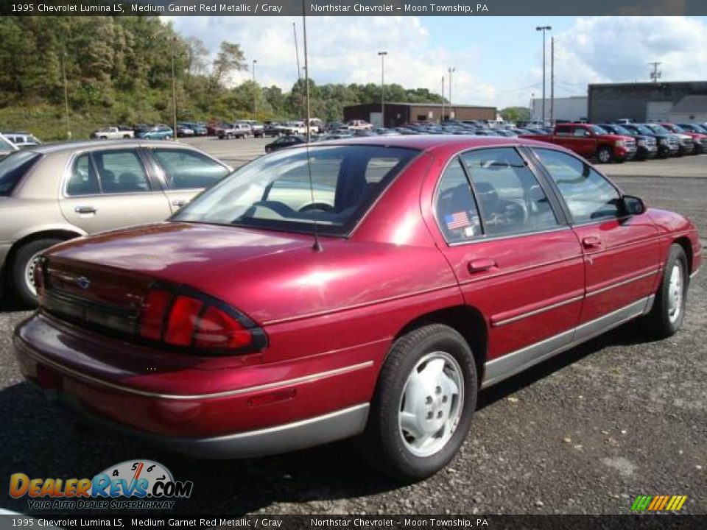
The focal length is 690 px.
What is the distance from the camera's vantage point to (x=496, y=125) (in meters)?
64.1

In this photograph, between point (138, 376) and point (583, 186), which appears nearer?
point (138, 376)

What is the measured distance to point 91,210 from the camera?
6.38 m

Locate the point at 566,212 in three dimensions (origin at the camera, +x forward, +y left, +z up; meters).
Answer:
(4.14, -1.27, 0.31)

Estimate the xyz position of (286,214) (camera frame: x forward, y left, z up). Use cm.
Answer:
(344, 33, 25)

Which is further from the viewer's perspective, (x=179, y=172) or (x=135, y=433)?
(x=179, y=172)

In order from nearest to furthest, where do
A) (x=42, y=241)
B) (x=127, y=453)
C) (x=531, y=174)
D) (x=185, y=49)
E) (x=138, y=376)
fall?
(x=138, y=376) < (x=127, y=453) < (x=531, y=174) < (x=42, y=241) < (x=185, y=49)

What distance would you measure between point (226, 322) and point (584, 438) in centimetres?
208

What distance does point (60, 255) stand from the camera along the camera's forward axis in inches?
124

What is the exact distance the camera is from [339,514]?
2.87 metres

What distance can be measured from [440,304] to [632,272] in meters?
2.03

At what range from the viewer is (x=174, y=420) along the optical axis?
8.07 ft

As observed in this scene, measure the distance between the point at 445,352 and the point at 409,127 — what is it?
59045 millimetres

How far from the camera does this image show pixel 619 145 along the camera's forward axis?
98.0 ft

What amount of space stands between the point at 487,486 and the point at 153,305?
65.3 inches

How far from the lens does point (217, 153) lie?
44281mm

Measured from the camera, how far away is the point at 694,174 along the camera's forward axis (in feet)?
80.0

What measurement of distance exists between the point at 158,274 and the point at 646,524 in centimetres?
219

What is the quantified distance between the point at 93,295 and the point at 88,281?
8 cm

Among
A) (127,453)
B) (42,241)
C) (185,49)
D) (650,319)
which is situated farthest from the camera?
(185,49)

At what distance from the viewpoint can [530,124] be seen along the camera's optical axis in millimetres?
66000

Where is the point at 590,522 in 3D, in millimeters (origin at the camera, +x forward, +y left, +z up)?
(2814, -961, -1045)

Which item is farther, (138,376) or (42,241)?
(42,241)
